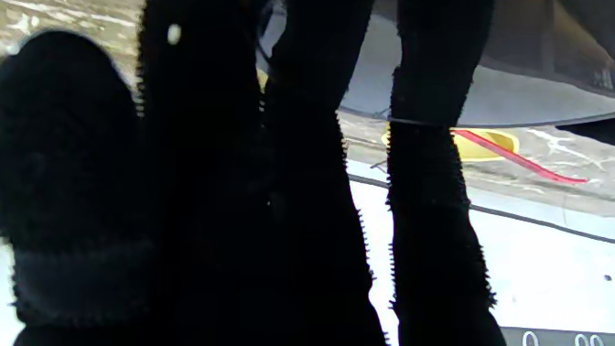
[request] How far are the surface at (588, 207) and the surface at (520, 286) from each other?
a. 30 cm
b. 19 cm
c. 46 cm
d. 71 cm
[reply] b
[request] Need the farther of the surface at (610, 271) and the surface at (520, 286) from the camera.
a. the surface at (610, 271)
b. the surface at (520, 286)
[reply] a
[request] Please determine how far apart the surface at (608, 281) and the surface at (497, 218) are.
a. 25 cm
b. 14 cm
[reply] a
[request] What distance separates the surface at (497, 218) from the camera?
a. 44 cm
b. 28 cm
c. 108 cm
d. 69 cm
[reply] d
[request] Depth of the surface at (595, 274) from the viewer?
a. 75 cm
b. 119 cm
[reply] a
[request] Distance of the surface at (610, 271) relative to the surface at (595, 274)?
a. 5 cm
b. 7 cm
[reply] a
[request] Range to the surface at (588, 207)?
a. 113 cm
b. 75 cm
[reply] b
